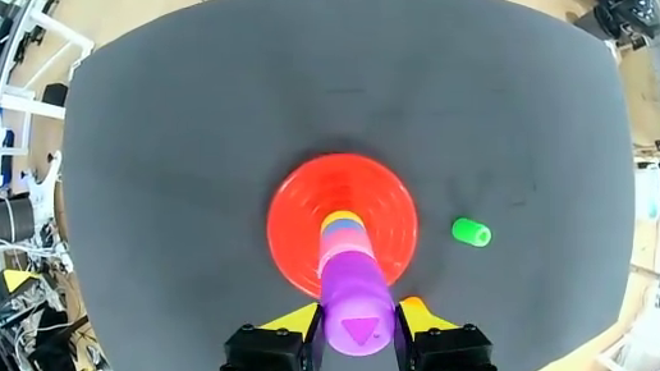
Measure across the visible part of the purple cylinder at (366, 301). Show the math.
Physical span ≈ 2.8 cm
Edges: (324, 307), (390, 299)
Span in pixels = √((390 − 324)² + (307 − 299)²) = 66 px
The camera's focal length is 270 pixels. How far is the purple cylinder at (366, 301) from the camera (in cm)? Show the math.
Depth = focal length × physical span / span in pixels = 270 × 2.8 / 66 = 11.5 cm
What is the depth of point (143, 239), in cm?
27.8
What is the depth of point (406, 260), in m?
0.303
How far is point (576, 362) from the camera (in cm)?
117.5
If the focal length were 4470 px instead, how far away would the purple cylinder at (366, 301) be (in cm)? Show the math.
Depth = focal length × physical span / span in pixels = 4470 × 2.8 / 66 = 189.6 cm
